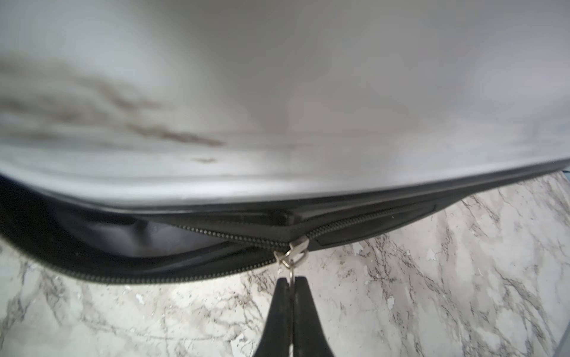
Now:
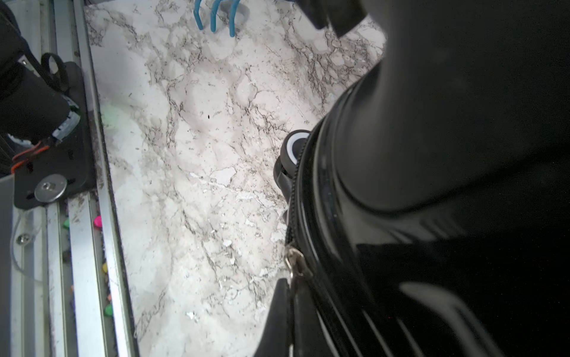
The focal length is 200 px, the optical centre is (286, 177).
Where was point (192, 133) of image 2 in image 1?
out of view
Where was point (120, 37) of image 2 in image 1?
out of view
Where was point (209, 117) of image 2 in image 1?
out of view
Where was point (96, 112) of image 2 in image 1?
out of view
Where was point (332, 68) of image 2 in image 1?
out of view
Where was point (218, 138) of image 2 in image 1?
out of view
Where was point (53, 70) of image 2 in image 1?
out of view
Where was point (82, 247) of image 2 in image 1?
out of view
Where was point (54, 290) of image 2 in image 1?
out of view
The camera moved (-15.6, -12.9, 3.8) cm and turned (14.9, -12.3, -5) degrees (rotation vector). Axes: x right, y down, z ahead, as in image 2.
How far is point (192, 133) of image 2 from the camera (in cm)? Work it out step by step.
Same point in image 1: out of view, so can't triangulate
Depth ≈ 26.7 cm
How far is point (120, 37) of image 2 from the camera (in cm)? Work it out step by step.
Same point in image 1: out of view, so can't triangulate
Depth ≈ 32.8 cm
